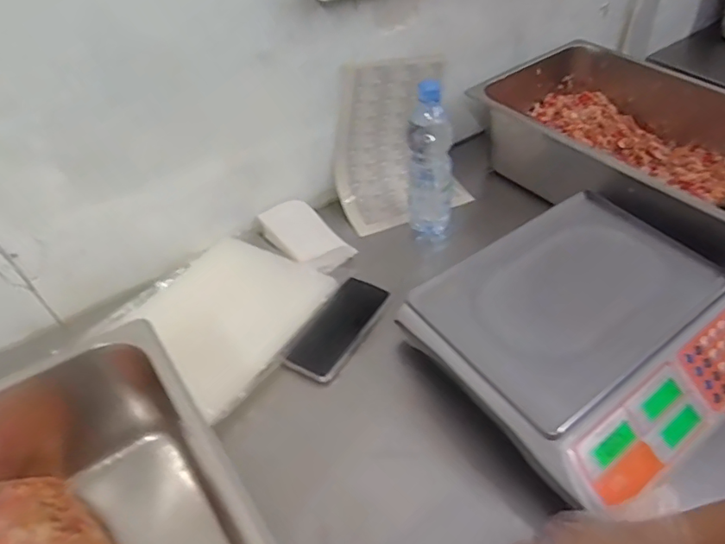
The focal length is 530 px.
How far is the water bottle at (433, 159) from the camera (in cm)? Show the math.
Edge pixels: (429, 78), (431, 241)
Physical size ≈ 24.0 cm
Apparent size = √((431 − 429)² + (241 − 78)²) = 163 px
Depth = focal length × physical size ÷ apparent size = 530 × 24.0 ÷ 163 = 78.0 cm
